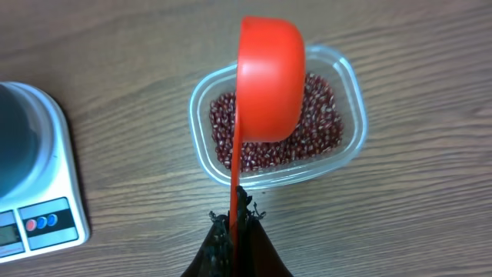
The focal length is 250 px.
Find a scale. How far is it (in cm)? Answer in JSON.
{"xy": [43, 221], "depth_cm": 30.3}
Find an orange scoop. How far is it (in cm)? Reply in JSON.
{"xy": [272, 58], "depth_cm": 9.9}
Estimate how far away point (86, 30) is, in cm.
33.4
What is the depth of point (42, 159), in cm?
29.1
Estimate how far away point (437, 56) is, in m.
0.284
